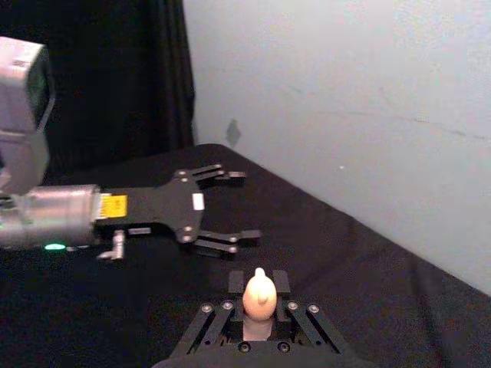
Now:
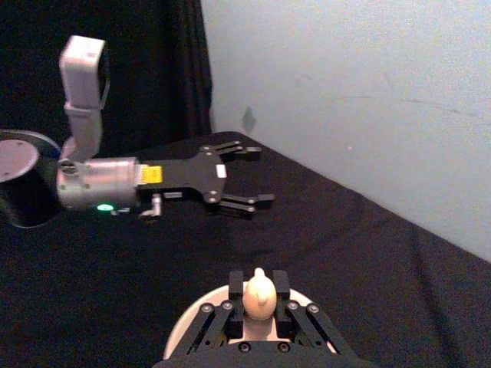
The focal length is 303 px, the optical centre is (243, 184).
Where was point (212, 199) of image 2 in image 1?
[186, 238]
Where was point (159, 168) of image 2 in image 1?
[123, 198]
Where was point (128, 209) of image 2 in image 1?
[87, 246]
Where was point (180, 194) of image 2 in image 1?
[148, 230]
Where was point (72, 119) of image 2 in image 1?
[1, 145]
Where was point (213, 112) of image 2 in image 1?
[196, 123]
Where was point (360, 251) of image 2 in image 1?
[355, 287]
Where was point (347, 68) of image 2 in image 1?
[339, 82]
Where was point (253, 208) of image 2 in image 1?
[235, 249]
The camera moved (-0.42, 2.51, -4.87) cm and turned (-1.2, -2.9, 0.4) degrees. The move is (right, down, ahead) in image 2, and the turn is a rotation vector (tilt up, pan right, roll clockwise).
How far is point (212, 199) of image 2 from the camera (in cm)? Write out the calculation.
Same point in image 1: (186, 238)
Lens distortion: small
Corrected for the turn = (186, 238) rotated by (1.2, 2.9, -0.4) degrees = (202, 231)
Parallax in y = 231 - 199 = 32 px
Pixels from centre = 231 - 184 = 47 px
Depth = (focal length * move down - pixels from centre * move ahead) / parallax = (303 * 2.51 - 47 * (-4.87)) / 32 = (760.53 - (-228.89)) / 32 = 989.42 / 32 = 30.9 cm
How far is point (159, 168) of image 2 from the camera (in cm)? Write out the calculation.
Same point in image 1: (123, 198)
Lens distortion: small
Corrected for the turn = (123, 198) rotated by (1.2, 2.9, -0.4) degrees = (141, 192)
Parallax in y = 192 - 168 = 24 px
Pixels from centre = 192 - 184 = 8 px
Depth = (focal length * move down - pixels from centre * move ahead) / parallax = (303 * 2.51 - 8 * (-4.87)) / 24 = (760.53 - (-38.96)) / 24 = 799.49 / 24 = 33.3 cm
